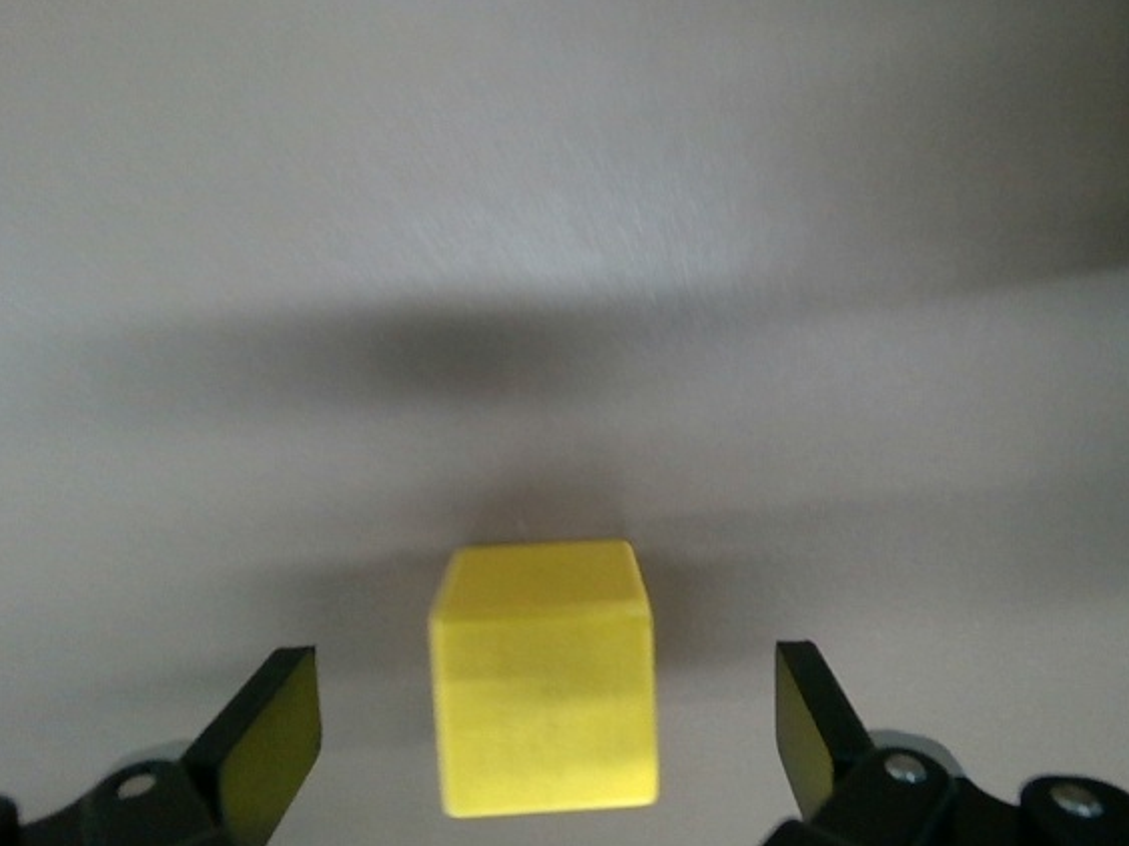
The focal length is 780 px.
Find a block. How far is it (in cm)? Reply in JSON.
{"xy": [544, 674], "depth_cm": 17.3}
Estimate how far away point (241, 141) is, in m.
0.204
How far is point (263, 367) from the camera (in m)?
0.209
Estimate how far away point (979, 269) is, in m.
0.217
